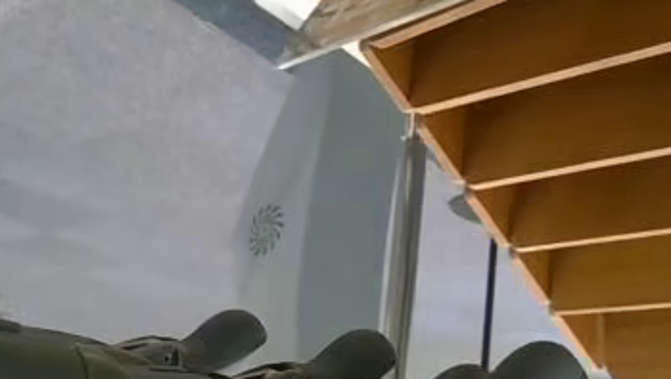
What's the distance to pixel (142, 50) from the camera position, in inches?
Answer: 73.0 inches or so.
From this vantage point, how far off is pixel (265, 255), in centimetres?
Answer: Maybe 133.0 centimetres.
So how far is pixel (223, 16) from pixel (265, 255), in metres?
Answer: My estimate is 0.585 metres.
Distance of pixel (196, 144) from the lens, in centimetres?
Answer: About 228.9 centimetres.
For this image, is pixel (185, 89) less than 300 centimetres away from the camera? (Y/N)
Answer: Y
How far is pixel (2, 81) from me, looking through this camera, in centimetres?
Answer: 208.5 centimetres from the camera.
